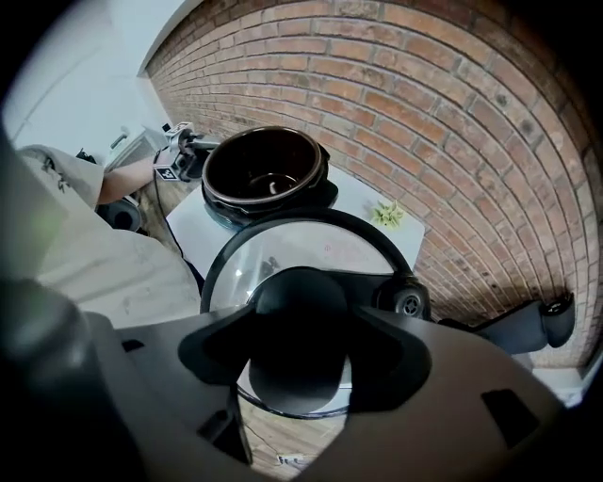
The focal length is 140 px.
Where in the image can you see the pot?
(219, 192)

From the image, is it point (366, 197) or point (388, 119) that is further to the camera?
point (366, 197)

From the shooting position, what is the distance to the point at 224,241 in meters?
0.408

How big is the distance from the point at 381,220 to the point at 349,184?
0.192 meters

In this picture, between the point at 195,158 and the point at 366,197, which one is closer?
the point at 195,158

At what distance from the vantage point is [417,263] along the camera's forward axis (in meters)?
0.590

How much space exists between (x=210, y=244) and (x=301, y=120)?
21.04 inches

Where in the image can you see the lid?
[312,240]

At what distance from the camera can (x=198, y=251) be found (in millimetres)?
394

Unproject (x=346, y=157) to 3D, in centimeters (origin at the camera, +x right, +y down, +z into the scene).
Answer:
(15.9, -28.0, 45.8)

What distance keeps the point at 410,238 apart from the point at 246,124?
36.37 inches

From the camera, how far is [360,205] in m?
0.451

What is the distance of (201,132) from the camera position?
1.004 m

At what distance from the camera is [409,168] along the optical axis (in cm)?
34.1

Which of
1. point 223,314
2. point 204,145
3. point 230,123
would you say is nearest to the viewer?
point 223,314

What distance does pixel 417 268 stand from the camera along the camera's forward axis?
615mm

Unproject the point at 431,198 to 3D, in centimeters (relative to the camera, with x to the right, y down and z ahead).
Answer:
(41.3, -12.1, 35.1)

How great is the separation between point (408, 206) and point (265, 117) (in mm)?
698

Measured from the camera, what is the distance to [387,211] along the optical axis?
35.4 cm
